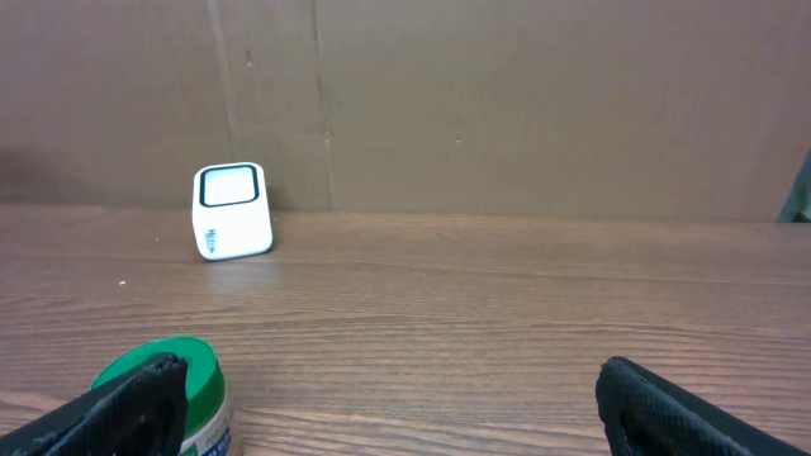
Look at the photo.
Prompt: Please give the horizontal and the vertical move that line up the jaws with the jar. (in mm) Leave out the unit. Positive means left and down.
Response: (109, 133)

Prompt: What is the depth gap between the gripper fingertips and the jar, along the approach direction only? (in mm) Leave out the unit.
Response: 88

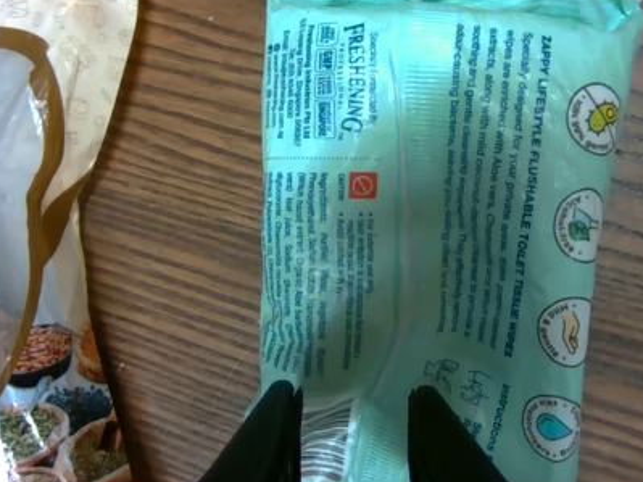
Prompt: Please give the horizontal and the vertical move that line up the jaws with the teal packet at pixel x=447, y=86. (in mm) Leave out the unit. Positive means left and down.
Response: (-14, -54)

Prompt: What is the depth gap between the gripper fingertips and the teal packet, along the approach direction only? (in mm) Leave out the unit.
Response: 23

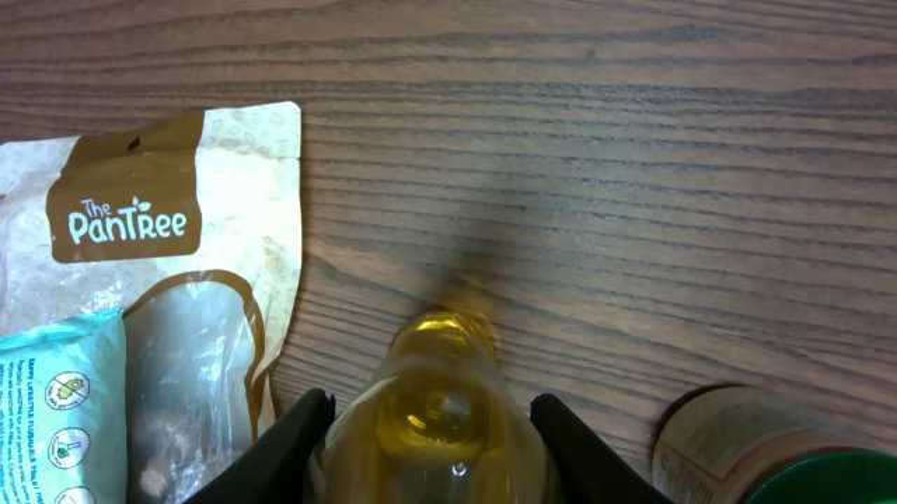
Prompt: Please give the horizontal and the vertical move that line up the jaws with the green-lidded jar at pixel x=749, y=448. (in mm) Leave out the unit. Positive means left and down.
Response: (-89, 37)

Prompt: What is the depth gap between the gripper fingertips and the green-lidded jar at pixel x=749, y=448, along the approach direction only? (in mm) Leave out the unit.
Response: 25

